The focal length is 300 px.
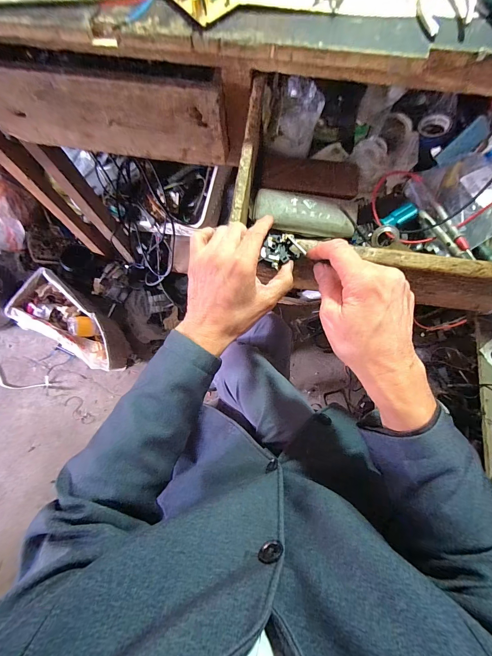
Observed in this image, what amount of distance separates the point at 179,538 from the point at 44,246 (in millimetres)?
1180

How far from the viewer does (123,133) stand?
485 millimetres

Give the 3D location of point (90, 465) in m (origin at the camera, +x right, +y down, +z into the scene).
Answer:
(-0.158, 0.141, 0.295)

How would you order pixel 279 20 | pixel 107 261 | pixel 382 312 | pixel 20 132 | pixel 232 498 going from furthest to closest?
pixel 107 261
pixel 20 132
pixel 279 20
pixel 232 498
pixel 382 312

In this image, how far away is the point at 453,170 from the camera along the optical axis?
0.451 meters

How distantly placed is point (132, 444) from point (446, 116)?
2.007 feet

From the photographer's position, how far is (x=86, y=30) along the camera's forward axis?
331 millimetres

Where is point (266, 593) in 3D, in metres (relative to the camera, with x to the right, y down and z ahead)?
(0.014, 0.181, 0.197)

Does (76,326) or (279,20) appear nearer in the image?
(279,20)

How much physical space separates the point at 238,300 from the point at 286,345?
32.6cm

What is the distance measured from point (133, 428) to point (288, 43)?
1.400 ft

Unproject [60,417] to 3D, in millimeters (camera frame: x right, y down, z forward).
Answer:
(-636, 312, 996)

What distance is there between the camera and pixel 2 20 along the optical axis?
33.9cm

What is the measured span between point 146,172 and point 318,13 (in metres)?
0.597

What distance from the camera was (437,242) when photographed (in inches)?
16.90

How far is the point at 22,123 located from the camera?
500 millimetres

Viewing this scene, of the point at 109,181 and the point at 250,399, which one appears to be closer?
the point at 250,399

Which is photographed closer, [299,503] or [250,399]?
[299,503]

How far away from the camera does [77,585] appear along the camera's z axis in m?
0.201

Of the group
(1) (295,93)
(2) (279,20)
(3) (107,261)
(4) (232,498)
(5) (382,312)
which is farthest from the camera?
(3) (107,261)

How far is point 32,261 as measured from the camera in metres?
1.100

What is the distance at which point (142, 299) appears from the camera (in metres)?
1.049

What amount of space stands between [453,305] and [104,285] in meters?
0.974
